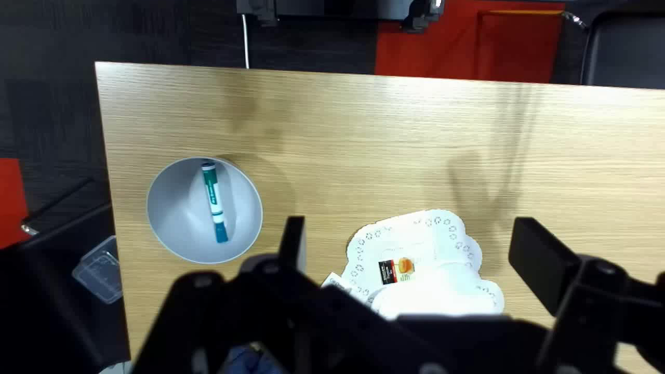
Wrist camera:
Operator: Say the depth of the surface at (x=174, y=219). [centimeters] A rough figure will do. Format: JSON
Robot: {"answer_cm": 61}
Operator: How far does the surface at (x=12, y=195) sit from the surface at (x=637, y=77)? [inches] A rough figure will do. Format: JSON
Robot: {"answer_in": 80}
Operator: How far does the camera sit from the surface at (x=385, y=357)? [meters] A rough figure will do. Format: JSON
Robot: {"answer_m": 0.07}
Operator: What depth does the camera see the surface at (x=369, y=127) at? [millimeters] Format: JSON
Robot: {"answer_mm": 610}
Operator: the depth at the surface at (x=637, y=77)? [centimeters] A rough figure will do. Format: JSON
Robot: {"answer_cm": 107}
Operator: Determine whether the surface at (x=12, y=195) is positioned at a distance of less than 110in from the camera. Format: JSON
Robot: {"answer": true}
